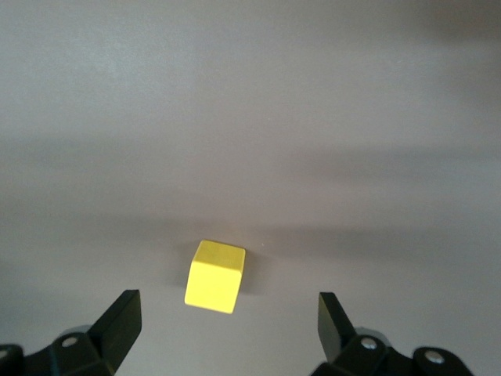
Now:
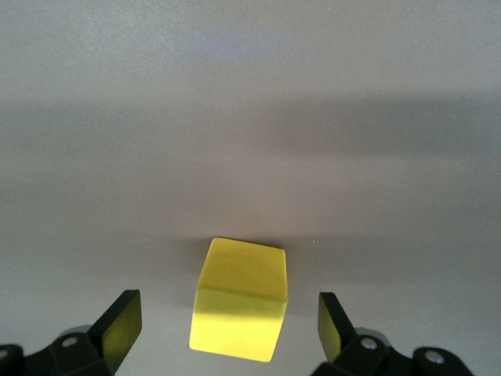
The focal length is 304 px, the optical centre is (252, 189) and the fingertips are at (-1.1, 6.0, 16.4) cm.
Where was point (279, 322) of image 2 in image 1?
[237, 284]
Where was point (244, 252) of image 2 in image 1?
[221, 248]
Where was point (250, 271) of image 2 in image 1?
[223, 257]
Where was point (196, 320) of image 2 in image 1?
[190, 284]
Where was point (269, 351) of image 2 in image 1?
[232, 304]
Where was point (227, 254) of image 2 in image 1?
[210, 248]
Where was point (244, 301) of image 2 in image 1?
[220, 270]
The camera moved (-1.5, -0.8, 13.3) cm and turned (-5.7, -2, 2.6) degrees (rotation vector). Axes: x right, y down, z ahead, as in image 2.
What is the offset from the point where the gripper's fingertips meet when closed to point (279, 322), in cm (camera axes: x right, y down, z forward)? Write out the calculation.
Match in image 1: (237, 284)
Lens distortion: small
Without the rotation = (237, 284) rotated by (5.7, 2, -2.6) degrees = (251, 252)
Disparity in y = 252 - 322 = -70 px
Pixels from centre = 252 - 189 = 63 px
Depth = (focal length * move down - pixels from centre * move ahead) / disparity = (304 * (-0.8) - 63 * 13.3) / (-70) = (-243.2 - 837.9) / (-70) = -1081.1 / (-70) = 15.4 cm
Right of the camera = (x - centre x) * depth / focal length = (279 - 252) * 15.4 / 304 = 1.4 cm
Down from the camera = (y - centre y) * depth / focal length = (322 - 189) * 15.4 / 304 = 6.7 cm
Offset = (right, down, depth) - fingertips = (1.4, 6.7, 15.4) - (-1.1, 6.0, 16.4) = (2.5, 0.7, -1.0) cm
Is that point where the fingertips would close? maybe
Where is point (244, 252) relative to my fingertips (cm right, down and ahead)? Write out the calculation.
Match in image 1: (221, 248)
Lens distortion: small
Without the rotation = (221, 248) rotated by (5.7, 2, -2.6) degrees = (234, 218)
Disparity in y = 218 - 252 = -34 px
Pixels from centre = 218 - 189 = 29 px
Depth = (focal length * move down - pixels from centre * move ahead) / disparity = (304 * (-0.8) - 29 * 13.3) / (-34) = (-243.2 - 385.7) / (-34) = -628.9 / (-34) = 18.5 cm
Right of the camera = (x - centre x) * depth / focal length = (244 - 252) * 18.5 / 304 = -0.5 cm
Down from the camera = (y - centre y) * depth / focal length = (252 - 189) * 18.5 / 304 = 3.8 cm
Offset = (right, down, depth) - fingertips = (-0.5, 3.8, 18.5) - (-1.1, 6.0, 16.4) = (0.6, -2.2, 2.1) cm
Is that point where the fingertips would close? no
